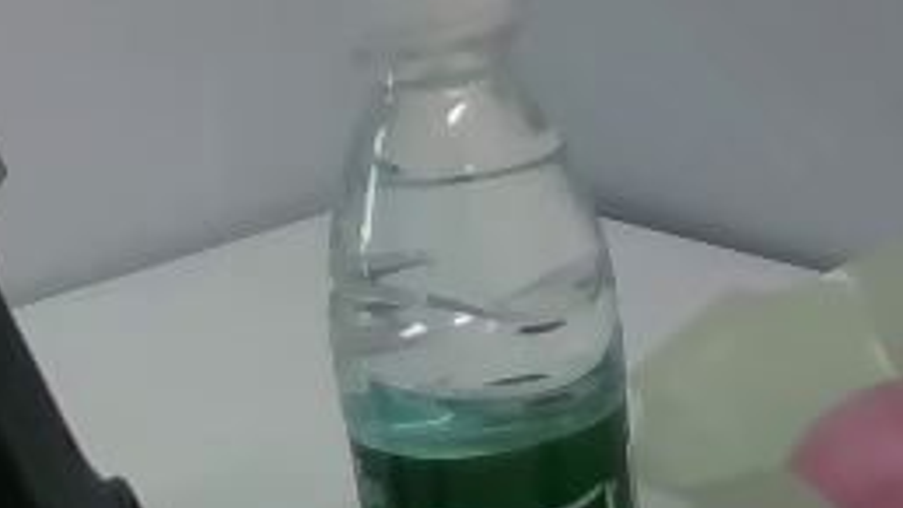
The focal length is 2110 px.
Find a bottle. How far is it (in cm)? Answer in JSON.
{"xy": [477, 331], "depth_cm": 41.9}
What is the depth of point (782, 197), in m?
0.760
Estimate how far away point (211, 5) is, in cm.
89.6
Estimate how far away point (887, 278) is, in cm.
57.4
